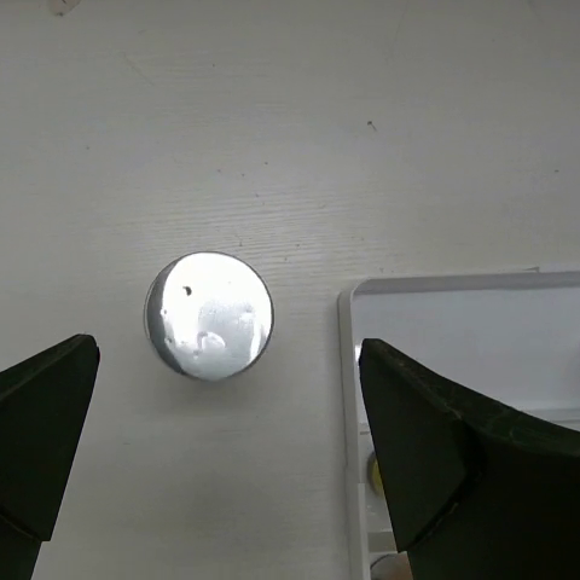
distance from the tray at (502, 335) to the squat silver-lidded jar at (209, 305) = 26 cm
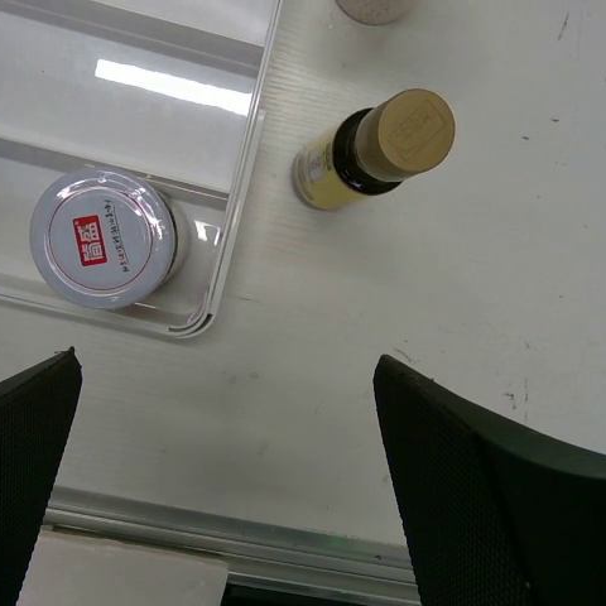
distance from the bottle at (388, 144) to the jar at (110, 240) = 12 cm
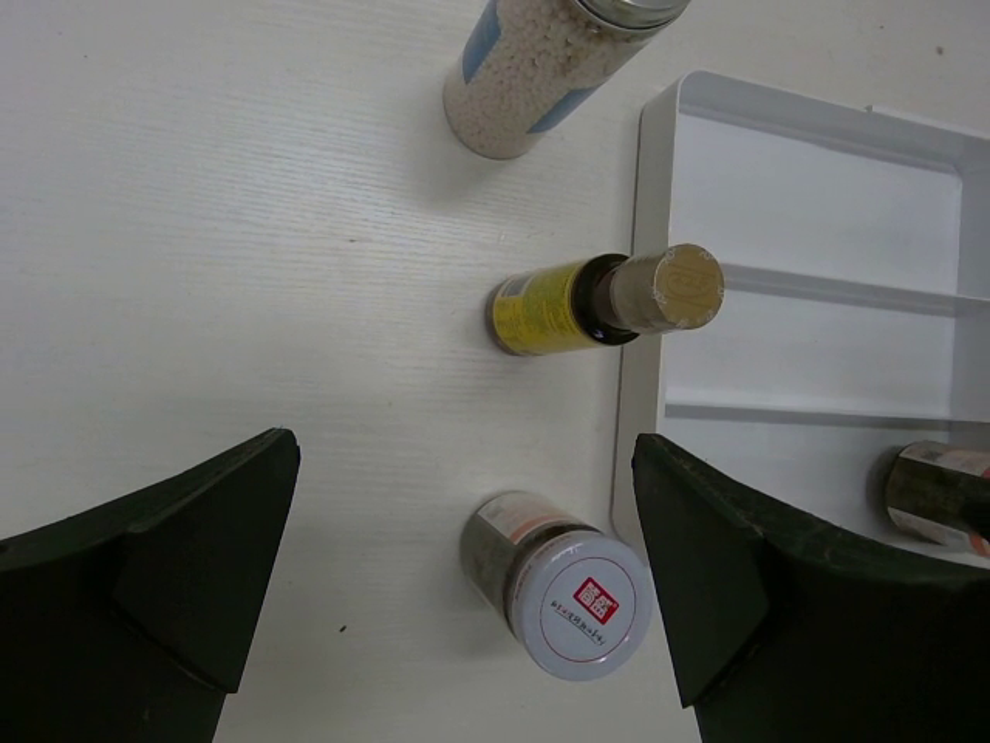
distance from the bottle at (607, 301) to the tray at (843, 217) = 27 cm
